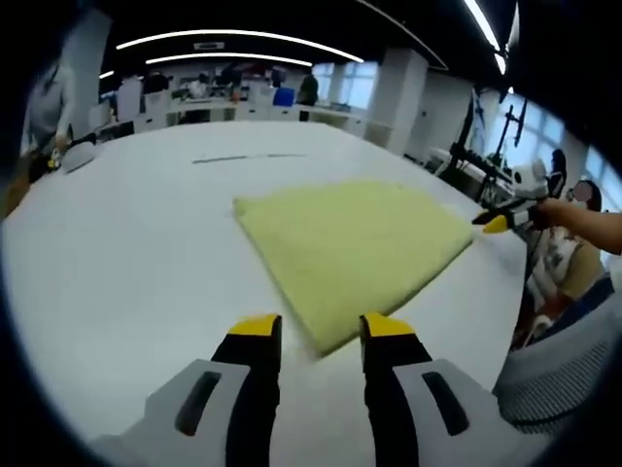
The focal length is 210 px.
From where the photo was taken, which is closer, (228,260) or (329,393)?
(329,393)

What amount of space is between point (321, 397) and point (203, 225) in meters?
0.219

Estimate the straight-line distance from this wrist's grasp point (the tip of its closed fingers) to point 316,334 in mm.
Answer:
38

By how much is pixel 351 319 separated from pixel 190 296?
5.49 inches

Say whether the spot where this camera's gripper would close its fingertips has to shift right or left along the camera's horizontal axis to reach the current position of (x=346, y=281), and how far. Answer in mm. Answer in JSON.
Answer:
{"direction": "right", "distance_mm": 29}

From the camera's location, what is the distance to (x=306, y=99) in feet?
11.028

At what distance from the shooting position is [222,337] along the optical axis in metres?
0.127

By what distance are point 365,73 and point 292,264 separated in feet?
18.031

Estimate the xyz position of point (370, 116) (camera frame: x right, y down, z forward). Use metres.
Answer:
(1.144, -2.526, 4.011)

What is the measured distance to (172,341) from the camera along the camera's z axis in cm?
10.9

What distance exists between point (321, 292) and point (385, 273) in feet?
0.258

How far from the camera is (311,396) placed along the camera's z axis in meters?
0.104

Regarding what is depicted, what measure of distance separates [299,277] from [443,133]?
476.4 cm

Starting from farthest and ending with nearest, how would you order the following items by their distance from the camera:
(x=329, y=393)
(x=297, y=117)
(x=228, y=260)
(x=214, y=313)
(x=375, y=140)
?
1. (x=375, y=140)
2. (x=297, y=117)
3. (x=228, y=260)
4. (x=214, y=313)
5. (x=329, y=393)

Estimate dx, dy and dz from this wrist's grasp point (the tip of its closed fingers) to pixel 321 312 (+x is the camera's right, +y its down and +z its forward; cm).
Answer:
(0.4, 1.9, 3.8)

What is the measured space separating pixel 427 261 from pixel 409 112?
14.838 ft

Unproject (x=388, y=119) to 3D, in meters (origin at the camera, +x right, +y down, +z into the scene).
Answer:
(1.419, -2.276, 3.656)

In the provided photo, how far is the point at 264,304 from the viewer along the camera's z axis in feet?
0.525

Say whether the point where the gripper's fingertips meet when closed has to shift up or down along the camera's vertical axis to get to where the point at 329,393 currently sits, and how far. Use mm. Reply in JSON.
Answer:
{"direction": "down", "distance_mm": 61}

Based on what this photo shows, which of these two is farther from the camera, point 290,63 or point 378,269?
point 290,63

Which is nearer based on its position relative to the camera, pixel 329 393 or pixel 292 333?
pixel 329 393

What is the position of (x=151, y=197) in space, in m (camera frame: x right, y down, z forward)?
(-0.271, -0.052, 0.247)

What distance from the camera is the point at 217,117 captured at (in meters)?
3.406

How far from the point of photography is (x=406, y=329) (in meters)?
0.089

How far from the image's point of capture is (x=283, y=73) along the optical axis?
4416mm

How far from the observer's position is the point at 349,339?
0.146m

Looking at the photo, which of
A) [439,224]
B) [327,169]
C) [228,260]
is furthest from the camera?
[327,169]
